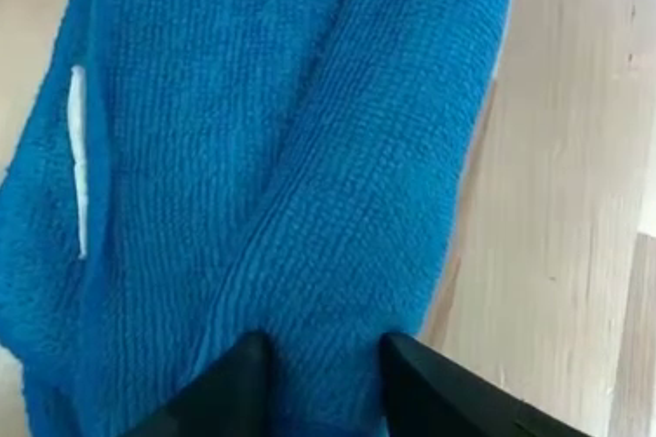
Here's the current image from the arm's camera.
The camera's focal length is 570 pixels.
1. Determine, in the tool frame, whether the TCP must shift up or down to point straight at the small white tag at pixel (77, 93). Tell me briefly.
It's up in the gripper's frame.
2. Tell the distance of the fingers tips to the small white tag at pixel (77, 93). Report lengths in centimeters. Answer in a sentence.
The fingertips are 7.0 centimetres from the small white tag at pixel (77, 93).
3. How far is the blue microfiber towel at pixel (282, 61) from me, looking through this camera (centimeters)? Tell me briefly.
Around 10.9 centimetres.
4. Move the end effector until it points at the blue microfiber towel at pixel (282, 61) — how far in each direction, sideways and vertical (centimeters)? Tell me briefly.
I'd say 0.7 centimetres left and 5.5 centimetres up.
